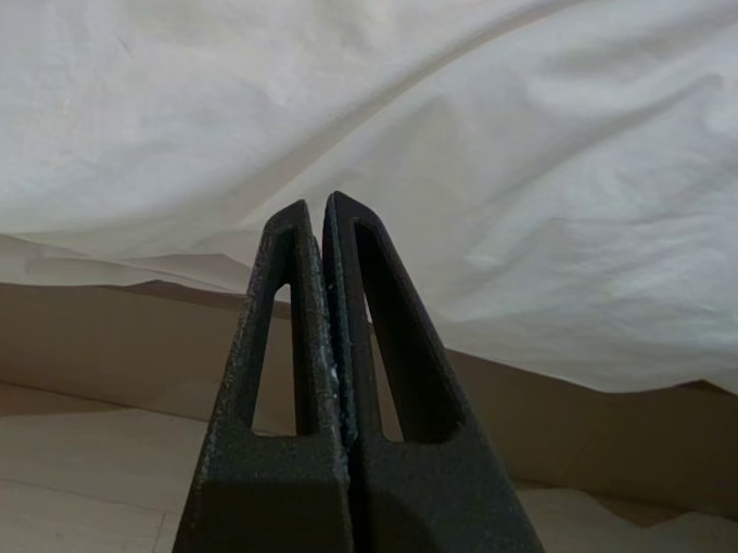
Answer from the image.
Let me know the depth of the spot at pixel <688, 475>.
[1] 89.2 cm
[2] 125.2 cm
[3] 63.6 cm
[1] 89.2 cm
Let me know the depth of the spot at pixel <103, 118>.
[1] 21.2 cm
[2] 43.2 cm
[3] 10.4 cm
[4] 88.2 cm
[2] 43.2 cm
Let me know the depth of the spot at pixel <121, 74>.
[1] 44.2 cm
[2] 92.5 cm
[1] 44.2 cm
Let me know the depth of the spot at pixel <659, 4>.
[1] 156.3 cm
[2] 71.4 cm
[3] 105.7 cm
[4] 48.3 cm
[4] 48.3 cm
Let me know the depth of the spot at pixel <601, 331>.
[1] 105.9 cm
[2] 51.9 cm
[2] 51.9 cm
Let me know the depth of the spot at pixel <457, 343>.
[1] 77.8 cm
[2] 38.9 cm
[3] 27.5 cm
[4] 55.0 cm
[4] 55.0 cm
